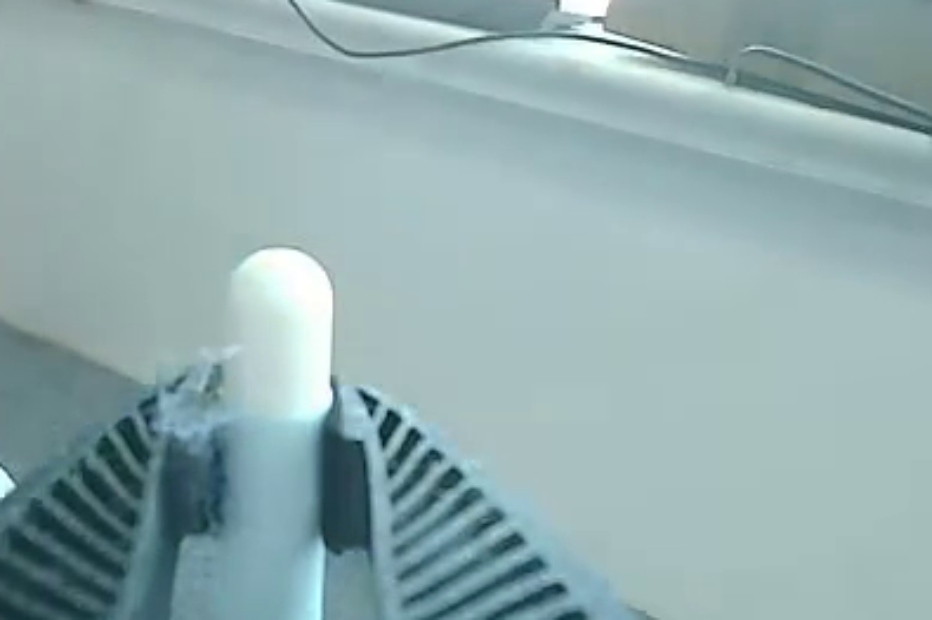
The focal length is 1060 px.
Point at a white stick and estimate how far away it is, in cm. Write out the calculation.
Position in the image: (277, 390)
Edge pixels: (226, 504), (320, 508)
Apparent size = √((320 - 226)² + (508 - 504)²) = 94 px
Actual size ≈ 1.1 cm
Depth = focal length · actual size / apparent size = 1060 · 1.1 / 94 = 12.4 cm
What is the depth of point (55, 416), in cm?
64.2
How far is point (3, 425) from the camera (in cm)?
61.9
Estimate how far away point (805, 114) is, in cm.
47.2
